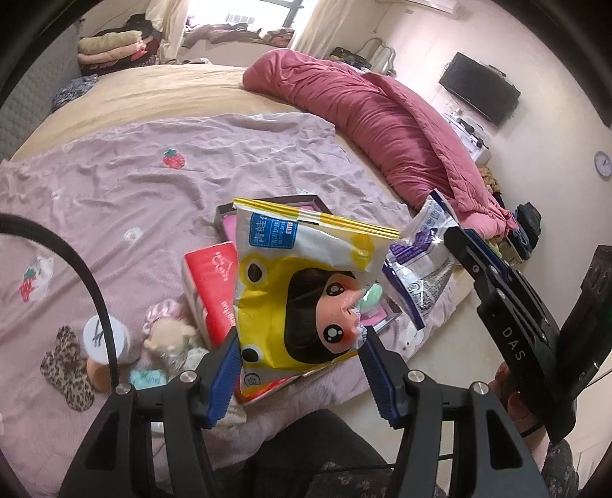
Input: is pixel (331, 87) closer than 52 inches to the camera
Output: Yes.
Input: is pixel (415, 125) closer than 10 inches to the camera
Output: No.
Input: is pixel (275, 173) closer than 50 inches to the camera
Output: Yes.
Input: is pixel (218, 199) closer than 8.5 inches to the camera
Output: No.
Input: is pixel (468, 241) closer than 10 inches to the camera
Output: Yes.
